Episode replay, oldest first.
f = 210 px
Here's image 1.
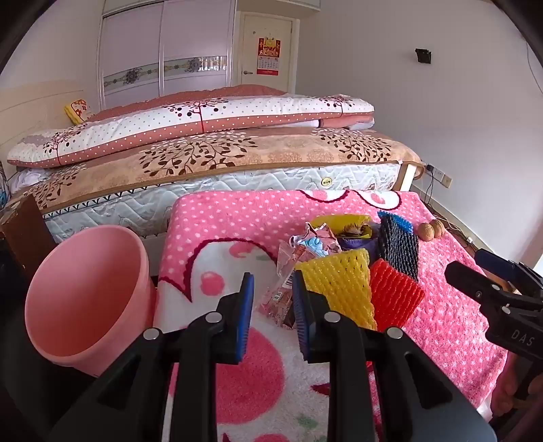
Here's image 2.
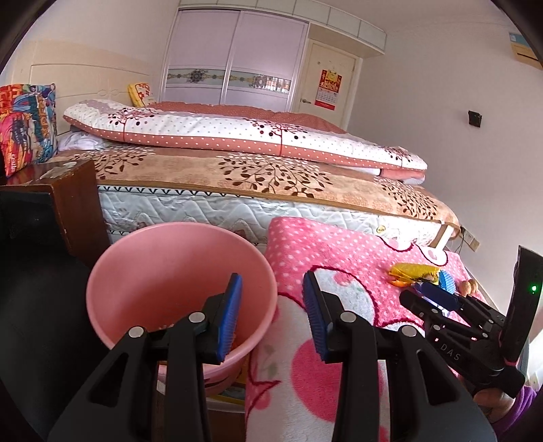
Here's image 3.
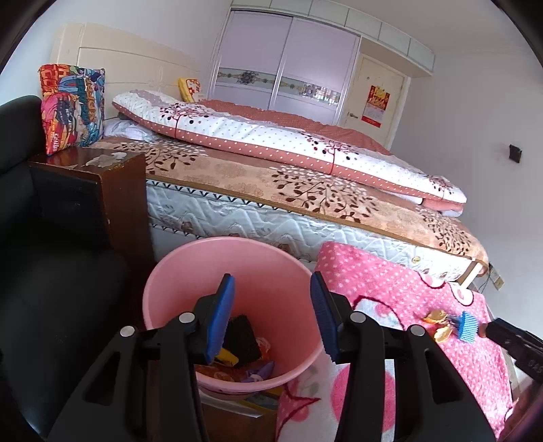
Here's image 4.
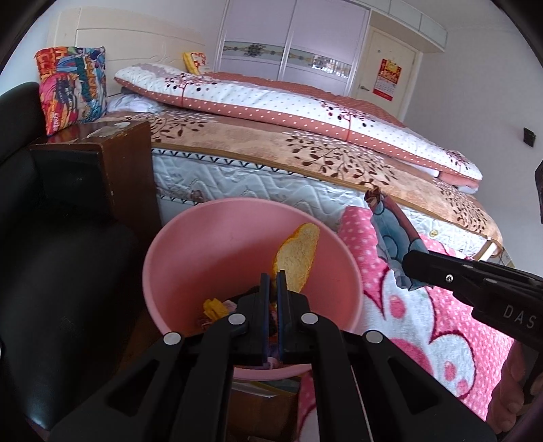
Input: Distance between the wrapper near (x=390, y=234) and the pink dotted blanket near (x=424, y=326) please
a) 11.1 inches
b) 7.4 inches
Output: b
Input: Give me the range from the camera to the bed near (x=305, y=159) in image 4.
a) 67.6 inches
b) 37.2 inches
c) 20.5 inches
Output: c
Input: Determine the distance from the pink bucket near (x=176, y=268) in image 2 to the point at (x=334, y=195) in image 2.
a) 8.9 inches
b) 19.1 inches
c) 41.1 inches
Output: b
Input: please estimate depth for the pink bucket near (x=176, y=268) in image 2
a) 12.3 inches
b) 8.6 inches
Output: a
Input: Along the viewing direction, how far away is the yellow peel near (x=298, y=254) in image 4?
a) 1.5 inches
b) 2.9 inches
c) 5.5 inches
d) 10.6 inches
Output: c
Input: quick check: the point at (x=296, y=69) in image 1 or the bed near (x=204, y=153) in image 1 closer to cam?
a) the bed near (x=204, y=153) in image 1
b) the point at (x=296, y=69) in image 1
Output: a
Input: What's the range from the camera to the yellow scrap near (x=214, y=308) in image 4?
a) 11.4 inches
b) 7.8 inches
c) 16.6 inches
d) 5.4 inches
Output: a
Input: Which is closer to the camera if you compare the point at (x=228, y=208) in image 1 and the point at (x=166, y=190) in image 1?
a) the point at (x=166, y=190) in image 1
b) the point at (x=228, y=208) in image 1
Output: b
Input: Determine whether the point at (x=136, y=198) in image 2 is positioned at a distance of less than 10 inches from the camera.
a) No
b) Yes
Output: a
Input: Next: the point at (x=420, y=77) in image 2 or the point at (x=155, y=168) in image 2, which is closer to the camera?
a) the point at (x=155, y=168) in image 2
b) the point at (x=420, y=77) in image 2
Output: a
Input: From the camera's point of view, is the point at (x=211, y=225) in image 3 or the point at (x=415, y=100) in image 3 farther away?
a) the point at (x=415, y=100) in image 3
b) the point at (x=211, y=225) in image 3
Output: a
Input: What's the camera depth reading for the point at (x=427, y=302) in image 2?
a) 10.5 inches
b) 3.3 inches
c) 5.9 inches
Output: c
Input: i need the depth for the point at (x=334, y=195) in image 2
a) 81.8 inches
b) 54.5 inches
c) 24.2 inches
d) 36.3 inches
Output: c
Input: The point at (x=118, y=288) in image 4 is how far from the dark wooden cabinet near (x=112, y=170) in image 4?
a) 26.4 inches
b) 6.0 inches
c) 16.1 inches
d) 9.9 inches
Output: d
